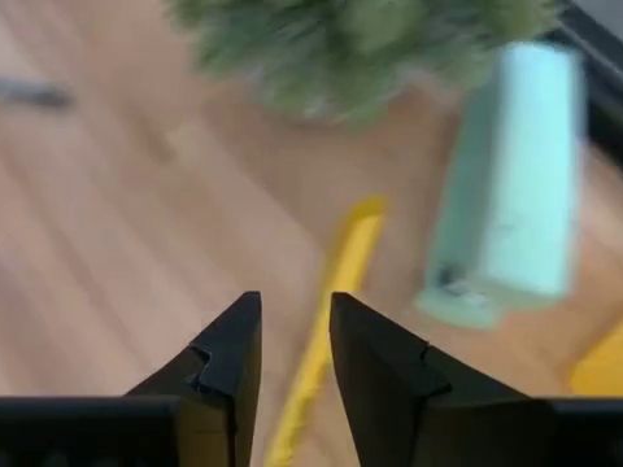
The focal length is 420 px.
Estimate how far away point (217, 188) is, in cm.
19.4
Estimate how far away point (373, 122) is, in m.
0.199
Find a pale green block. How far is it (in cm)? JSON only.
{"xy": [504, 188], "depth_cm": 14.0}
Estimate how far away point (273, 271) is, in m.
0.184
